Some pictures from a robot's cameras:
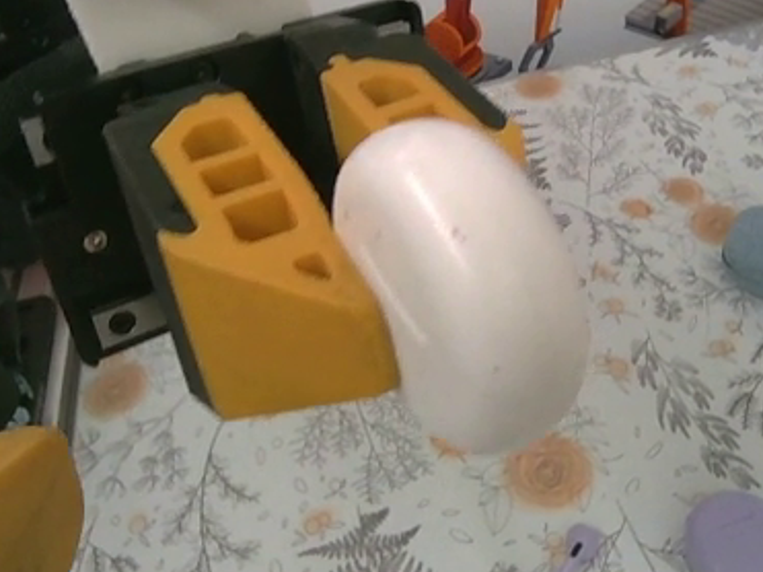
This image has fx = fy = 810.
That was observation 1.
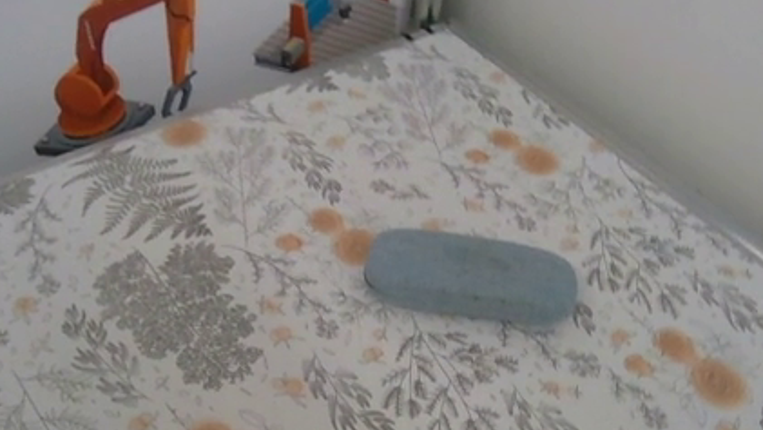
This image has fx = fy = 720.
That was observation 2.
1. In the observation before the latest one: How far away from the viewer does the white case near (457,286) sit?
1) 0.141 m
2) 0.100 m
2) 0.100 m
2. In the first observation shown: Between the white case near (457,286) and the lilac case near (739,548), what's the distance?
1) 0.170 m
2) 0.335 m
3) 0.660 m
2) 0.335 m
